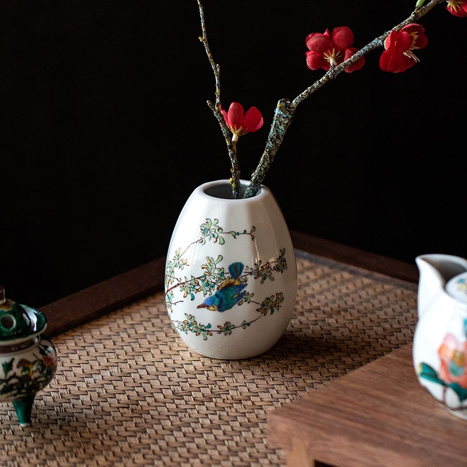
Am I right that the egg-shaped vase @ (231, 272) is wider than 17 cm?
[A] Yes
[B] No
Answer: B
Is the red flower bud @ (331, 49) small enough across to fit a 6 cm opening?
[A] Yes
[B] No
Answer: A
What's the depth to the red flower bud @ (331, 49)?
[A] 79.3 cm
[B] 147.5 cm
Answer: A
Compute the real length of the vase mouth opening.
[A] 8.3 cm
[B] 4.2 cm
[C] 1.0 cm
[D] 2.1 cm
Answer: B
